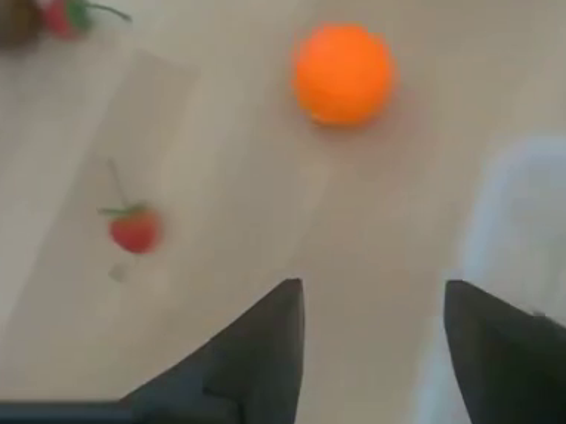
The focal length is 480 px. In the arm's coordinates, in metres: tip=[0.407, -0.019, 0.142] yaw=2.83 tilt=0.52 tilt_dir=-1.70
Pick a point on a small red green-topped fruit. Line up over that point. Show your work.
Small red green-topped fruit: at (70, 21)
Spot straight below the gripper: (367, 299)
Offset right in the picture ≈ -0.174 m
Offset up in the picture ≈ 0.162 m
Picture right, in the arm's axes = (cos(yaw), sin(yaw)) = (cos(2.83), sin(2.83)) = (-0.952, 0.307)
Picture up, in the arm's axes = (-sin(yaw), cos(yaw)) = (-0.307, -0.952)
Move = offset right × picture right + offset up × picture up = -0.174 × (-0.952, 0.307) + 0.162 × (-0.307, -0.952) = (0.116, -0.208) m
Target = tip + move = (0.407, -0.019) + (0.116, -0.208) = (0.523, -0.227) m
Length of the move = √(0.116² + (-0.208)²) = 0.238 m
Already lined up (within 0.02 m)? 0.238 ≥ 0.02, so no
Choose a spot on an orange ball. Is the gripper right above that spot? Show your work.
Orange ball: at (342, 59)
Spot straight below the gripper: (367, 299)
Offset right in the picture ≈ -0.011 m
Offset up in the picture ≈ 0.117 m
Picture right, in the arm's axes = (cos(yaw), sin(yaw)) = (cos(2.83), sin(2.83)) = (-0.952, 0.307)
Picture up, in the arm's axes = (-sin(yaw), cos(yaw)) = (-0.307, -0.952)
Move = offset right × picture right + offset up × picture up = -0.011 × (-0.952, 0.307) + 0.117 × (-0.307, -0.952) = (-0.025, -0.115) m
Target = tip + move = (0.407, -0.019) + (-0.025, -0.115) = (0.382, -0.134) m
Length of the move = √((-0.025)² + (-0.115)²) = 0.118 m
Lined up (within 0.02 m)? 0.118 ≥ 0.02, so no
